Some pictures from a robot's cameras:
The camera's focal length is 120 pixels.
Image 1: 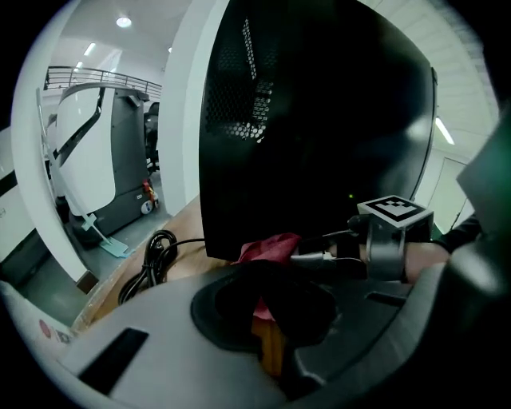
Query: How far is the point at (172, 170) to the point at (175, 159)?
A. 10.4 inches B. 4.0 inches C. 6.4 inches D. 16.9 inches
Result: B
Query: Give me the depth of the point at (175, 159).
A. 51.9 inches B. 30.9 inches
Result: B
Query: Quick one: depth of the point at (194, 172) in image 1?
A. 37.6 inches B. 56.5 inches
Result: A
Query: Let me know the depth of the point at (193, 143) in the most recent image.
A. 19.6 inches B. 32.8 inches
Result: B
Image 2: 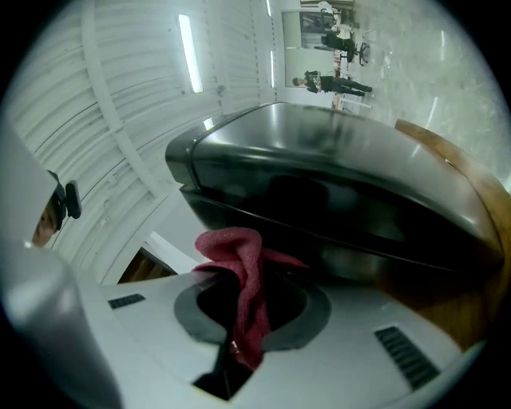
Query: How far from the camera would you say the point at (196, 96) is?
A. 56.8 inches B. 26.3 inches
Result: A
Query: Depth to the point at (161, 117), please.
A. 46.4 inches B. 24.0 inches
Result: A
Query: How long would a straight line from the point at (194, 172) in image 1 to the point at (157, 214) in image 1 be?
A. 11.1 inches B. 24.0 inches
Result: B
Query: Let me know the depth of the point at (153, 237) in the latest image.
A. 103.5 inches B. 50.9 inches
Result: B
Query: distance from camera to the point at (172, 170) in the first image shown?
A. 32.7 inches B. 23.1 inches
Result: A
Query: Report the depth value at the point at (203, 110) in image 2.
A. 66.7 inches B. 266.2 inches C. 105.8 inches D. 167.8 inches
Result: A
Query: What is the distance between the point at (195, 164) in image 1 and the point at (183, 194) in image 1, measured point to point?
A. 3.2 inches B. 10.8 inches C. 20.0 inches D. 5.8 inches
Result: B
